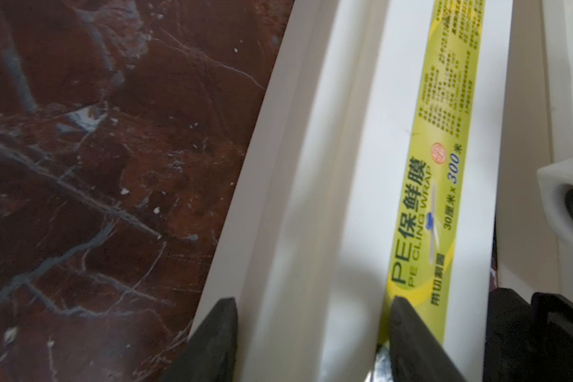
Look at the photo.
Q1. What's the depth to the yellow-green label at pixel [440, 113]? Report lengths in cm.
A1. 11.5 centimetres

Q2. In the camera's picture, would you move the gripper up or down to point at the yellow-green label at pixel [440, 113]?
A2. up

Q3. Does the end effector need a leftward or rightward shift to align with the yellow-green label at pixel [440, 113]?
A3. right

